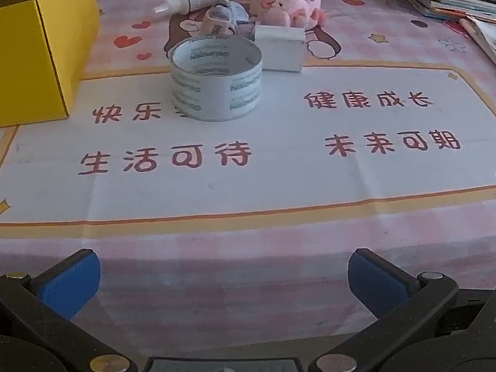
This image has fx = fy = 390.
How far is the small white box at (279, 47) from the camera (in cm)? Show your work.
Actual size ≈ 4.6 cm
Endpoints: (278, 70), (280, 26)
Size in the image = √((280 − 278)² + (70 − 26)²) = 44 px
Distance from the camera = focal length × actual size ÷ size in the image = 390 × 4.6 ÷ 44 = 40.8 cm
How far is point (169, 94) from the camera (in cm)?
36.5
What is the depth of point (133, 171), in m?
0.292
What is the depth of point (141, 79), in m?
0.386
